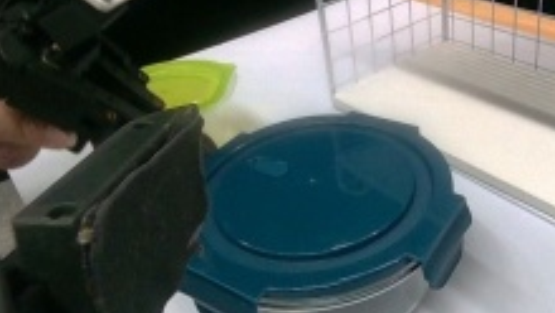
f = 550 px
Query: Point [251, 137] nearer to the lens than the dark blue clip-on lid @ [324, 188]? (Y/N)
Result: N
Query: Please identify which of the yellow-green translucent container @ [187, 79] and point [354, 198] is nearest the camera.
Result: point [354, 198]
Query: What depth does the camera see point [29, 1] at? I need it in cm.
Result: 31.0cm
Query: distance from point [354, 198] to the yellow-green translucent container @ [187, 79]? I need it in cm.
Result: 22.5cm
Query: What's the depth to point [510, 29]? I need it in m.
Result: 0.553m
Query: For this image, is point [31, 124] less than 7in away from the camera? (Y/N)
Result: N
